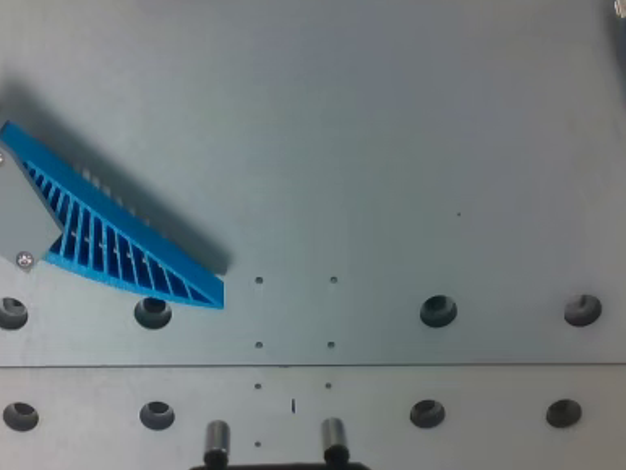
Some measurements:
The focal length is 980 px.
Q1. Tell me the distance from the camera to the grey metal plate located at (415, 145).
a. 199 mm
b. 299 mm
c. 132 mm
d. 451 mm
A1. d. 451 mm

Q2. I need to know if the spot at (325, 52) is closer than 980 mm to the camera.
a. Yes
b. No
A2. a. Yes

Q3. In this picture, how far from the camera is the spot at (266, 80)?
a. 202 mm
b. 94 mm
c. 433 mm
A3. c. 433 mm

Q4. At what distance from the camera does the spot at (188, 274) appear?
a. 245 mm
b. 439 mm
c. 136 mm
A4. b. 439 mm

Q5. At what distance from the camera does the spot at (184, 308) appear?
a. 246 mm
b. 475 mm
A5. b. 475 mm

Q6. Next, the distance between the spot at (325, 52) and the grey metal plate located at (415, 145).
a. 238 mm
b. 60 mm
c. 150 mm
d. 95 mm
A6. b. 60 mm

